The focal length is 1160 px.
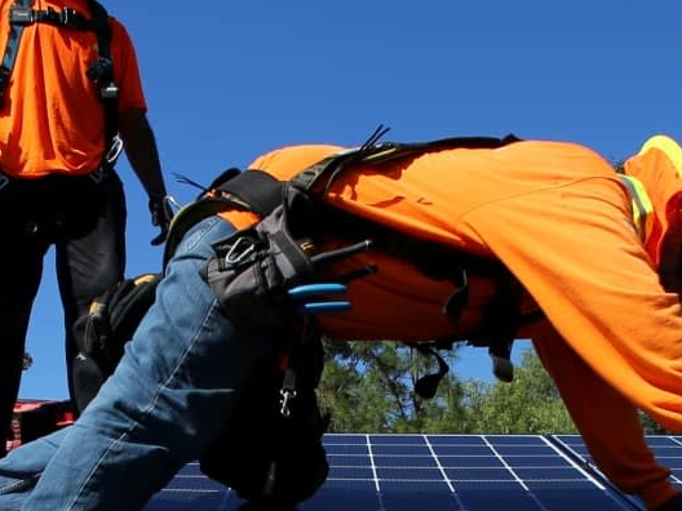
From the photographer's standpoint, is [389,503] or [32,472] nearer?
[32,472]

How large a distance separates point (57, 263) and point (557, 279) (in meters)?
2.92

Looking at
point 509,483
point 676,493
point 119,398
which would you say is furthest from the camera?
point 509,483

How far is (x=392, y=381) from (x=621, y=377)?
22.2 meters

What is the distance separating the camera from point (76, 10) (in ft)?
17.3

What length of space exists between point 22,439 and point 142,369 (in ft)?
11.1

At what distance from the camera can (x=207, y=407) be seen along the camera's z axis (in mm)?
3071

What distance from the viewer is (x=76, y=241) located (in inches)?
203

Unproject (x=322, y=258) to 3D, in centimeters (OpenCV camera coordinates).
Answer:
(-5, 1, 301)

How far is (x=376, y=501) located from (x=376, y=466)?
807 millimetres

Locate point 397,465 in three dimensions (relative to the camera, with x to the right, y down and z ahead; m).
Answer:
(0.24, 0.90, 4.97)

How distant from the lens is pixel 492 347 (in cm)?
356

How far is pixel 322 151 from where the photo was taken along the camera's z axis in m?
3.45

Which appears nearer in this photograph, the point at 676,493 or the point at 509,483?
the point at 676,493

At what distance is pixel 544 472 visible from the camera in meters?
4.79

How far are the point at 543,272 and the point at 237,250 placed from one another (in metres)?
0.78

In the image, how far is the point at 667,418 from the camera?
112 inches

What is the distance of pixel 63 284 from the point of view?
5307mm

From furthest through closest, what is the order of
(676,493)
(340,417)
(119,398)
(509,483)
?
1. (340,417)
2. (509,483)
3. (676,493)
4. (119,398)

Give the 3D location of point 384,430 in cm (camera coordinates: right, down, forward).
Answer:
(93, 377, 2513)

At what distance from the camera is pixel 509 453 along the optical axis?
17.6 feet

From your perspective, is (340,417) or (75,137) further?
(340,417)

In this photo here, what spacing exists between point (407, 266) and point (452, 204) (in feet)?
0.76
